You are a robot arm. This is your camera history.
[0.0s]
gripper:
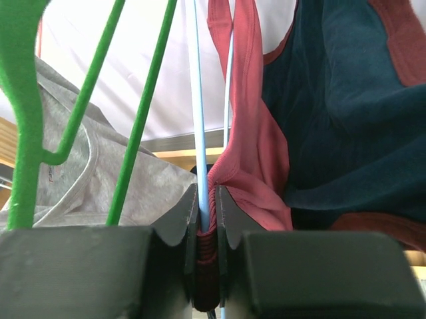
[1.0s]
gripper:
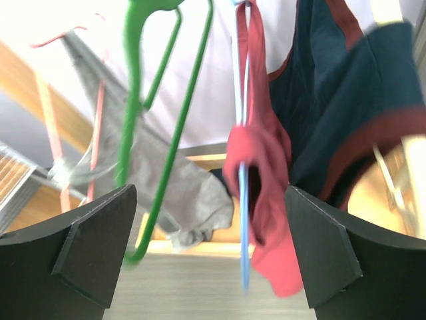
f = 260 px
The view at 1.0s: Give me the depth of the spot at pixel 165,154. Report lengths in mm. 501
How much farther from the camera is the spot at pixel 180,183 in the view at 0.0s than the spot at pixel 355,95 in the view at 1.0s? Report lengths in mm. 314
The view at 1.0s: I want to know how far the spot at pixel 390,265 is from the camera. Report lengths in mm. 60
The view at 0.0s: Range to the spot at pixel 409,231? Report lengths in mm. 121
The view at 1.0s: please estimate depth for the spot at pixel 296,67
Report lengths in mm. 416
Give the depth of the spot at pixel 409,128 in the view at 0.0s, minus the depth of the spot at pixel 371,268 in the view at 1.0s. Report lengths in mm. 34
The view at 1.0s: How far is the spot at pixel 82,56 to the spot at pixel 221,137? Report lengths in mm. 428
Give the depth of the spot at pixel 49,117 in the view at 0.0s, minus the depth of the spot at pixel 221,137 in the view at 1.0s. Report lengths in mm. -424
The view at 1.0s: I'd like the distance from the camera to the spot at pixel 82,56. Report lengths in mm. 377
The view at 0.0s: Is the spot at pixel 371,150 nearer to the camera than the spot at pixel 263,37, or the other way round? spot at pixel 371,150
